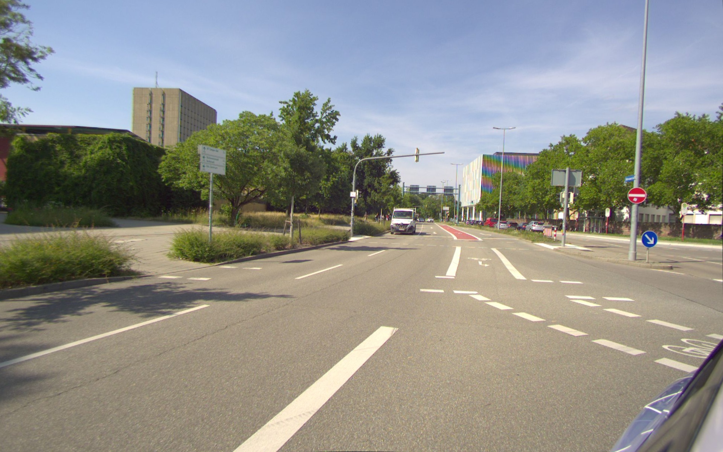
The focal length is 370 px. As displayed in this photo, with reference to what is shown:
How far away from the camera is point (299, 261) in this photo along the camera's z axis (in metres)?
12.2

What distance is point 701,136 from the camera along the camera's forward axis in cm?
4789

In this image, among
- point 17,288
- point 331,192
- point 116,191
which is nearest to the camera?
point 17,288

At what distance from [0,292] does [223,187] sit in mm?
23031

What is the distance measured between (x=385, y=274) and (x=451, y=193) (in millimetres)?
64466

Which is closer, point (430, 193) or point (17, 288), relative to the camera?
point (17, 288)

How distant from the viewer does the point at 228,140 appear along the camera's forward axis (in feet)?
77.8

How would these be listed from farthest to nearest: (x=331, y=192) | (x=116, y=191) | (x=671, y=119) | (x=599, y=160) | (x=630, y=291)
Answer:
(x=599, y=160)
(x=671, y=119)
(x=331, y=192)
(x=116, y=191)
(x=630, y=291)

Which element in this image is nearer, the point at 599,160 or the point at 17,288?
the point at 17,288

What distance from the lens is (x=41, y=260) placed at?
686 centimetres

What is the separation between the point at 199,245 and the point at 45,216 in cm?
1229

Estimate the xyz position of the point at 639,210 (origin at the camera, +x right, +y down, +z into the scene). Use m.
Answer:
(56.37, -2.12, 74.55)

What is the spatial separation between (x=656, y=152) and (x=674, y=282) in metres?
58.8

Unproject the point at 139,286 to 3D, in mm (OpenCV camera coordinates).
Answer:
(-4244, 1223, 7292)

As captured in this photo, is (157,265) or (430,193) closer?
(157,265)

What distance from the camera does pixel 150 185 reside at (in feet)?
95.5

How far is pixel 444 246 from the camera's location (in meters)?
19.7

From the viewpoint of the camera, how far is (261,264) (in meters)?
11.1

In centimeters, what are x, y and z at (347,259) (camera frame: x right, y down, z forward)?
(-31, 126, 1301)

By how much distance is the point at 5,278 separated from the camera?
6.38 meters

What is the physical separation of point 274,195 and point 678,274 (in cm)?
2031

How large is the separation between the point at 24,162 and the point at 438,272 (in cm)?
3188

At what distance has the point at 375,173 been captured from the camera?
79439 millimetres
